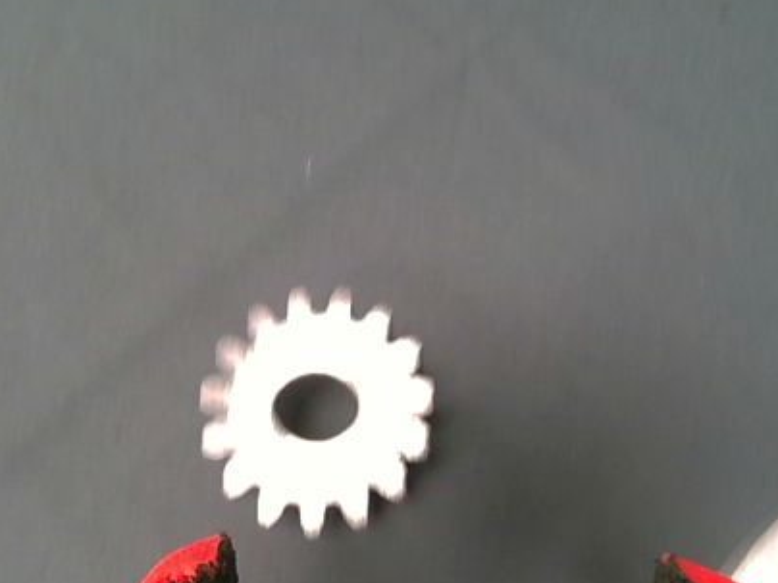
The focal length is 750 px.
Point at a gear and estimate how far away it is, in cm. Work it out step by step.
Pixel: (291, 468)
Opposite edges: (316, 312), (316, 535)
Apparent span = 535 - 312 = 223 px
Physical span ≈ 4.1 cm
Depth = focal length · physical span / apparent span = 750 · 4.1 / 223 = 13.8 cm
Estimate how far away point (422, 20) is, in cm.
16.5
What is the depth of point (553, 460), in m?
0.147
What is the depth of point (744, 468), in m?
0.145
